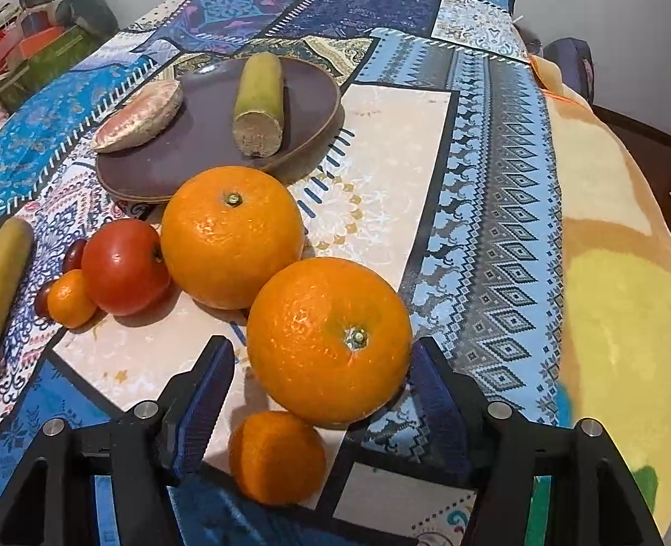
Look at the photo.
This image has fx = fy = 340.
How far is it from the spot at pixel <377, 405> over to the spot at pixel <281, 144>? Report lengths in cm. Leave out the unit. 16.1
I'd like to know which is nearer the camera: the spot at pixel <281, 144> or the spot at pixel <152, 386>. spot at pixel <152, 386>
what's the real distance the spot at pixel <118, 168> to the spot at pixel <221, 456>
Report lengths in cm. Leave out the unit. 20.8
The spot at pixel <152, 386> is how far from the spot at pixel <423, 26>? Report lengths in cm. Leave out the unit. 44.8
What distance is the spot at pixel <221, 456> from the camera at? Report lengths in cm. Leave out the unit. 11.9
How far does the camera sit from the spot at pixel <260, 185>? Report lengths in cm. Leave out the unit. 13.8
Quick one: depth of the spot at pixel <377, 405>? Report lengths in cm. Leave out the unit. 11.2
